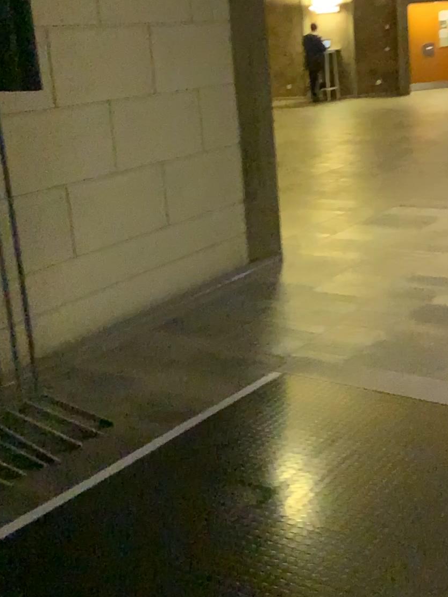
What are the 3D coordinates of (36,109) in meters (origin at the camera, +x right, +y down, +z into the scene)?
(-0.93, -0.94, 4.25)

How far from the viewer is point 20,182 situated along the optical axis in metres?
4.22

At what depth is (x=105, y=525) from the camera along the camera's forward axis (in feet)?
8.94

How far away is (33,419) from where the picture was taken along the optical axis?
366 cm

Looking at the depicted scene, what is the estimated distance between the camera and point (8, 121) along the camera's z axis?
4.06m

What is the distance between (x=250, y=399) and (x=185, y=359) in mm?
668

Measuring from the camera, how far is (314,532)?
2604 millimetres

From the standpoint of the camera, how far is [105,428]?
3611 mm

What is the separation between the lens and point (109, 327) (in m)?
4.80

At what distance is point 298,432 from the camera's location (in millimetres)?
3313

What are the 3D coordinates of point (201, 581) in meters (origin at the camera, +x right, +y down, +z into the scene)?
(-0.06, 0.76, 2.41)

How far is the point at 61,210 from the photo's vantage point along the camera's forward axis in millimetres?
4476

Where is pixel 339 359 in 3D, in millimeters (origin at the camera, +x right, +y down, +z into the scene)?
(549, 289, 4087)
